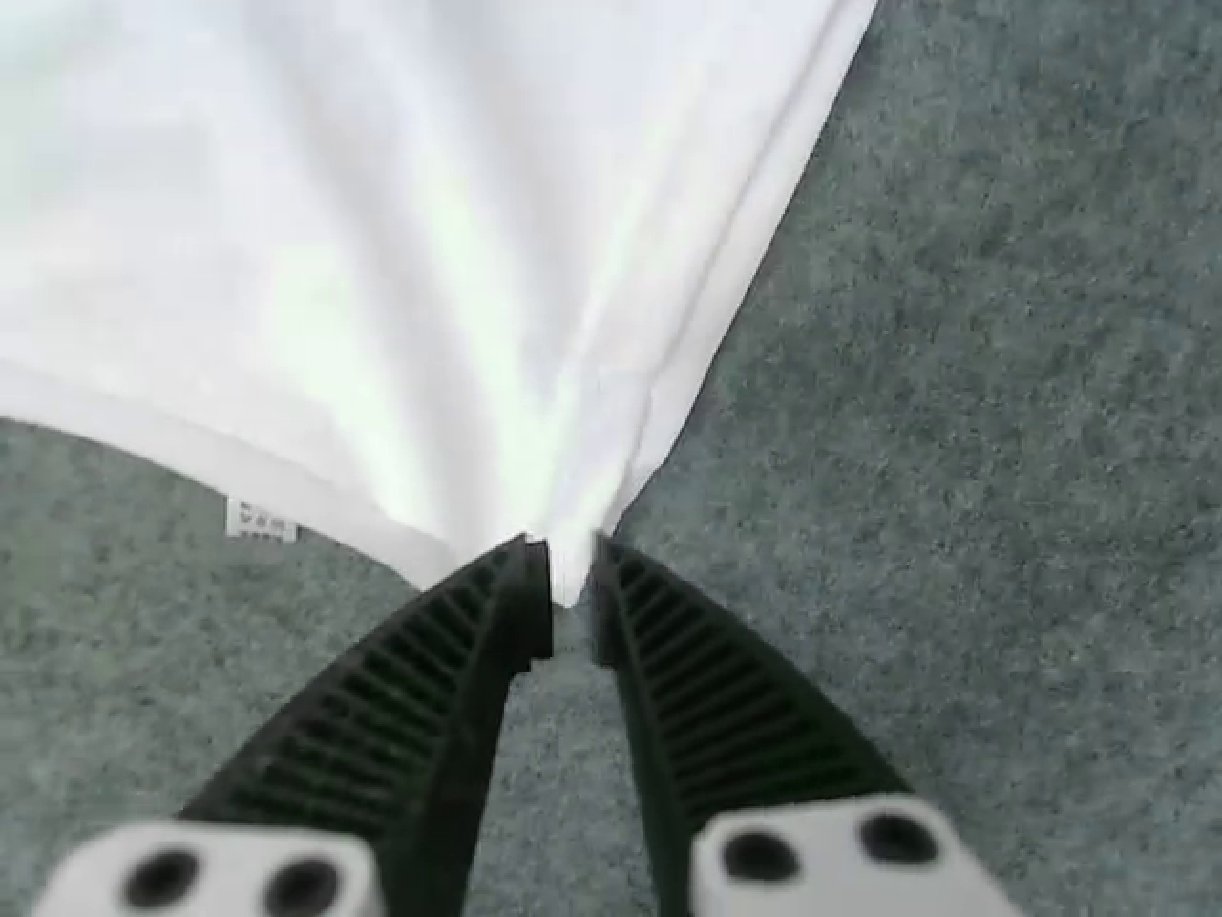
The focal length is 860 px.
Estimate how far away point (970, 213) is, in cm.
17.5
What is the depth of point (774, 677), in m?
0.097
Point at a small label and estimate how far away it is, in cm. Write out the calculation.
Position in the image: (258, 518)
Edge pixels: (226, 516), (296, 523)
Size in the image = √((296 − 226)² + (523 − 516)²) = 70 px
Actual size ≈ 1.3 cm
Distance from the camera = focal length × actual size ÷ size in the image = 860 × 1.3 ÷ 70 = 16.0 cm
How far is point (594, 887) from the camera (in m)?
0.195
